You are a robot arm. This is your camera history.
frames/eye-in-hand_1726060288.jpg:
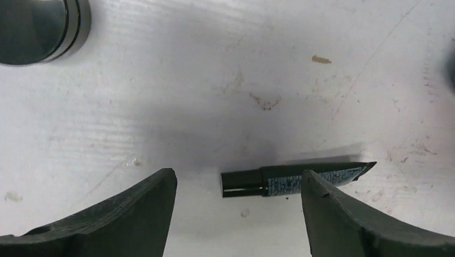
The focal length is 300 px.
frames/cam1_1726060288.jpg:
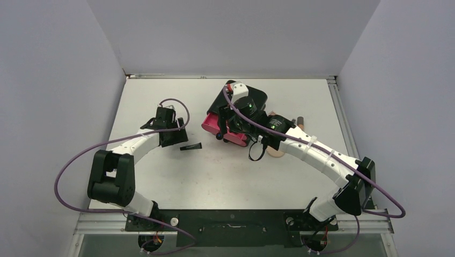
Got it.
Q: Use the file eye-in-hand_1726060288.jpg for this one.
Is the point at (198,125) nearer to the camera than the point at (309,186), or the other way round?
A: The point at (309,186)
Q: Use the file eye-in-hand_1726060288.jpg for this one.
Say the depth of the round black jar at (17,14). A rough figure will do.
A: Around 12 cm
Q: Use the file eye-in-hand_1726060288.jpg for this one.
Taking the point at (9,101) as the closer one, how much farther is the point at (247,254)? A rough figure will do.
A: Around 5 cm
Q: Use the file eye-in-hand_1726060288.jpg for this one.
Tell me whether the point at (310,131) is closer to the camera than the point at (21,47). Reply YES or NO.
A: NO
